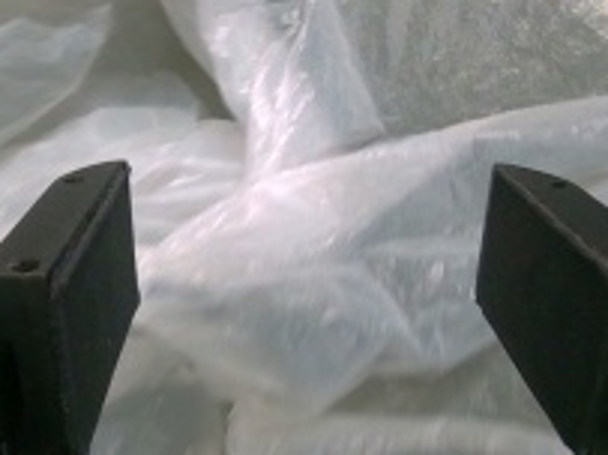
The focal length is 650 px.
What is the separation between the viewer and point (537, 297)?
9.5 cm

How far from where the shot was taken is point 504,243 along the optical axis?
0.342ft

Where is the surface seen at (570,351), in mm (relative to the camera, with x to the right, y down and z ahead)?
(35, 16, 86)

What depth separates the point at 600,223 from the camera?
0.294 feet

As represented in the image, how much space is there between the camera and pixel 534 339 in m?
0.095

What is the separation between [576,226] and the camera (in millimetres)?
89

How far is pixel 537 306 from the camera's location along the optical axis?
0.095 metres

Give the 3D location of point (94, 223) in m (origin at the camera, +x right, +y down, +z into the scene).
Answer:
(-0.029, -0.001, 0.090)

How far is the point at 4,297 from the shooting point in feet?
0.240

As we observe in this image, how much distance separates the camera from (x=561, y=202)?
9.6cm

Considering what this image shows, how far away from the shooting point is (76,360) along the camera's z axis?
0.081m

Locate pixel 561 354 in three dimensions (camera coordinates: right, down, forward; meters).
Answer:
(0.034, 0.017, 0.088)
